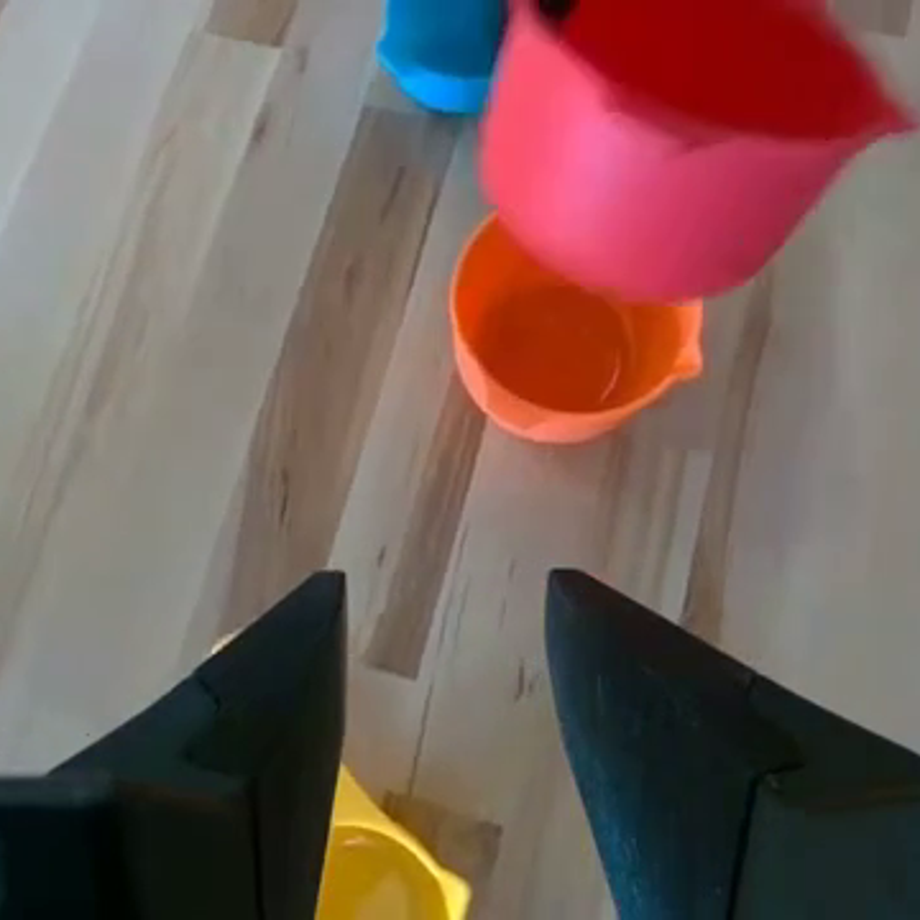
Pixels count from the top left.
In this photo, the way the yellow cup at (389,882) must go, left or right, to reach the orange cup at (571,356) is right.
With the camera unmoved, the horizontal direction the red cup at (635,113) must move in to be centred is left.
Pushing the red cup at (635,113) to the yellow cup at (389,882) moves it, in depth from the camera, farther
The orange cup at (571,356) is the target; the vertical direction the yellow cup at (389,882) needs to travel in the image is up.
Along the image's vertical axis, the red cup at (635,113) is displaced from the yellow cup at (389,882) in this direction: up.
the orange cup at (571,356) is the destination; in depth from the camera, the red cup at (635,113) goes farther
